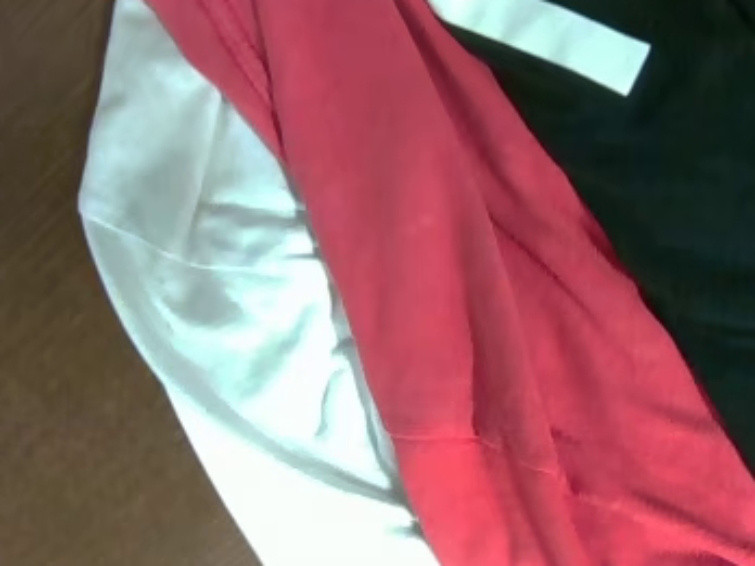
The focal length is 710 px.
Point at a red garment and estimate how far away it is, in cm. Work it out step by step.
Location: (602, 528)
Edges: (373, 389), (615, 267)
Size in pixels = sqrt((615 - 373)^2 + (389 - 267)^2) = 271 px
Physical size: about 8.5 cm
Distance = focal length * physical size / size in pixels = 710 * 8.5 / 271 = 22.3 cm
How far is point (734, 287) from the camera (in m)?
0.21
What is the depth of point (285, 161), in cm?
23.0
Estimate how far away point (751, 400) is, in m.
0.21
